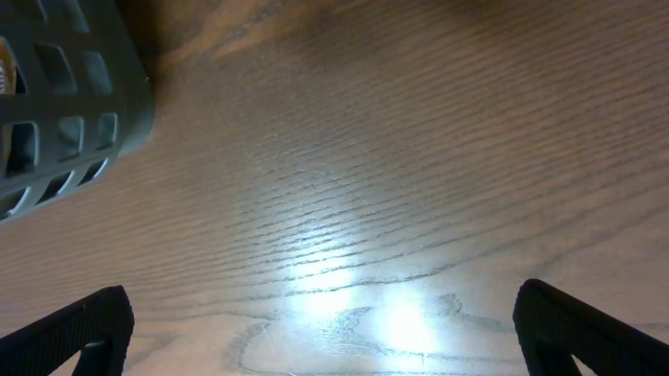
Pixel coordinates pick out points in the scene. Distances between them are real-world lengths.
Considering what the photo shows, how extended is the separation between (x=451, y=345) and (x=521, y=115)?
0.153 metres

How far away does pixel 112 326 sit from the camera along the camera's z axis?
84 millimetres

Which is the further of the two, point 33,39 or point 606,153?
point 606,153

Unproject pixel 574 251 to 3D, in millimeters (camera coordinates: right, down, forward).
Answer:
(140, 37, 194)

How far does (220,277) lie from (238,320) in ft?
0.120

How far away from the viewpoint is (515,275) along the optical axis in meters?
0.205

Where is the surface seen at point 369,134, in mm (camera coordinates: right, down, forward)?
(22, -30, 198)

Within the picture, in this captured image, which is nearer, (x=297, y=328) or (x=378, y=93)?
(x=378, y=93)

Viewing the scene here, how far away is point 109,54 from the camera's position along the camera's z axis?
0.171 m

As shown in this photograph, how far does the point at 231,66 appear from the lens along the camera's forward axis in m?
0.202

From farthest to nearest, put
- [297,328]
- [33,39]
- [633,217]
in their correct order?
[297,328]
[633,217]
[33,39]

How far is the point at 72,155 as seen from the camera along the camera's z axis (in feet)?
0.497

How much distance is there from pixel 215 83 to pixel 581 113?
0.205m

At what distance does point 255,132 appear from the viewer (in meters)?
0.210

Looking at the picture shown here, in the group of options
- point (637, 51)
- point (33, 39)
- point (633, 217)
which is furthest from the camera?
point (633, 217)

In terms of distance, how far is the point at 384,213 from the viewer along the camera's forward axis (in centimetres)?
20.9

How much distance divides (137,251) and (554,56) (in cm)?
29.4

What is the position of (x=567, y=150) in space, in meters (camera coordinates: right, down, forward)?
(0.127, -0.019, 0.181)

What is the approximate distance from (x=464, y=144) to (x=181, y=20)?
0.180 m

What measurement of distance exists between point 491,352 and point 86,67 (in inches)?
11.12

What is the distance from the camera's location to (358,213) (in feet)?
0.697

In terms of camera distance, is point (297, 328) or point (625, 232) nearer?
point (625, 232)

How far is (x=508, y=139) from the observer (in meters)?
0.185
